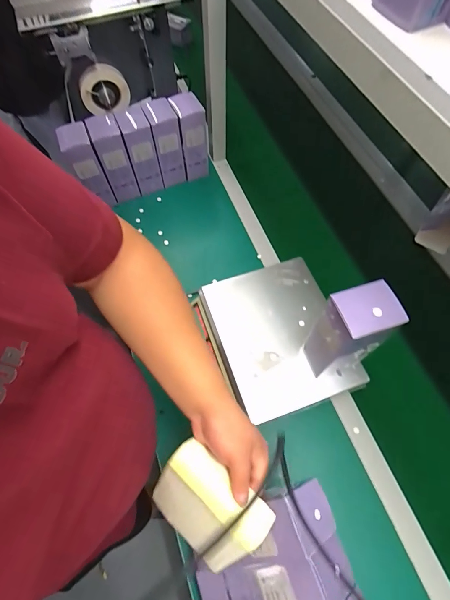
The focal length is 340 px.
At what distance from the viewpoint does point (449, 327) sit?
2.429 ft

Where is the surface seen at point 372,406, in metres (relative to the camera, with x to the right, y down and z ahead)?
(0.306, 0.222, 0.703)

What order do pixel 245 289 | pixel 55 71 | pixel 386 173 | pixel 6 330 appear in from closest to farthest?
pixel 6 330
pixel 245 289
pixel 55 71
pixel 386 173

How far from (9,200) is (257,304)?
1.506ft

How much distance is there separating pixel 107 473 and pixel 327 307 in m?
0.45

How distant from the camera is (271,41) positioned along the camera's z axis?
126.8 cm

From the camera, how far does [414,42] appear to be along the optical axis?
36.7cm

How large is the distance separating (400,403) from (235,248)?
0.50m

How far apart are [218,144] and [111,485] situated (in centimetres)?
82.4

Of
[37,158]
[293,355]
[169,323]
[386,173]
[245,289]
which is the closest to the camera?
[37,158]

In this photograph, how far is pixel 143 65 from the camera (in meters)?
0.91

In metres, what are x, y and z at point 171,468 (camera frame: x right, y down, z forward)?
(-0.067, 0.209, 0.420)

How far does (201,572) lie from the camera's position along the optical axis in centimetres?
47.0

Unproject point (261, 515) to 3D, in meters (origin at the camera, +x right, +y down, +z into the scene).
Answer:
(0.042, 0.248, 0.388)

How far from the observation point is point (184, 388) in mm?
410

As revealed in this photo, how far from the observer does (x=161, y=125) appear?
79.0 centimetres

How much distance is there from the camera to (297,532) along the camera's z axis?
391 mm

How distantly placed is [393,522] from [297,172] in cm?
92.5

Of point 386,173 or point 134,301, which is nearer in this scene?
point 134,301

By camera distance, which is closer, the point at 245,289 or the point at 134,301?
the point at 134,301

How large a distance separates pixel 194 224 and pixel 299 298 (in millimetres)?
377

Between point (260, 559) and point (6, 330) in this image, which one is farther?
point (260, 559)

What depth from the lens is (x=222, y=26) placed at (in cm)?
60.9
